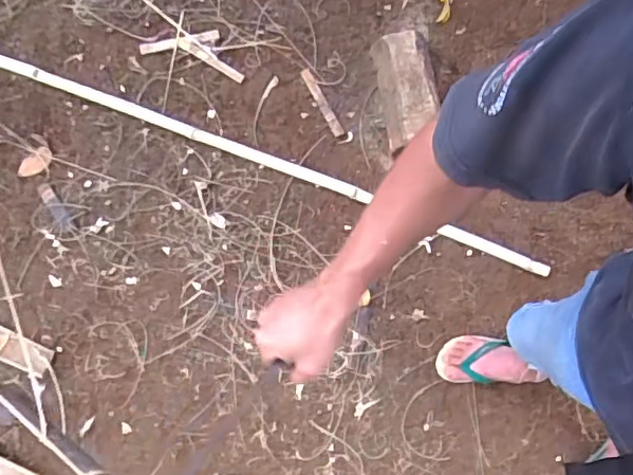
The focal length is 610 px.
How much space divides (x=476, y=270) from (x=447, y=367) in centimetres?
24.0

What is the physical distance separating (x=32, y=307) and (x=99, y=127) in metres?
0.467

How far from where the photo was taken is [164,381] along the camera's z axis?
4.750 ft

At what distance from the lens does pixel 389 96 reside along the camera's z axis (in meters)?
1.472

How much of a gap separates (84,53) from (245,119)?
0.456 metres

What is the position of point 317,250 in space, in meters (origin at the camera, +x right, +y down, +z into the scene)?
(0.005, 0.031, 1.460)

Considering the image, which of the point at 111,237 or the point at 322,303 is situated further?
the point at 111,237

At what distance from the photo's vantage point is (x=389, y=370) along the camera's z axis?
1414 millimetres

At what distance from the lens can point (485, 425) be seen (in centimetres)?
137.0

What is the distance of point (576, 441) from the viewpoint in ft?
4.462

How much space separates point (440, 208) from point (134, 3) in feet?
4.525

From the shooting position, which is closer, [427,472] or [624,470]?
[624,470]

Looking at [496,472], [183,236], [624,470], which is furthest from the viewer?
[183,236]

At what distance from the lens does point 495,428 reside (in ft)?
4.491

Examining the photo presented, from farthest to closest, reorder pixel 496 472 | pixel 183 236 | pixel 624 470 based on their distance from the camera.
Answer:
pixel 183 236, pixel 496 472, pixel 624 470

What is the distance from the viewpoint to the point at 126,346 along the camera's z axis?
147.6 centimetres

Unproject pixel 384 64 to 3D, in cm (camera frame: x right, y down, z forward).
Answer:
(16.6, -42.0, 146.6)

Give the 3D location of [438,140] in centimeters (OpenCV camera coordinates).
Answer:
(8.3, -6.6, 40.9)

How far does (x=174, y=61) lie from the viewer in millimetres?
1607

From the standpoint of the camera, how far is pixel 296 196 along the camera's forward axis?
151.1cm

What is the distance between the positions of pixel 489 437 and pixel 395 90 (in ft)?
2.761

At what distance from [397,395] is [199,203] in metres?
0.665

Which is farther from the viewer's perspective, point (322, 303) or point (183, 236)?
point (183, 236)
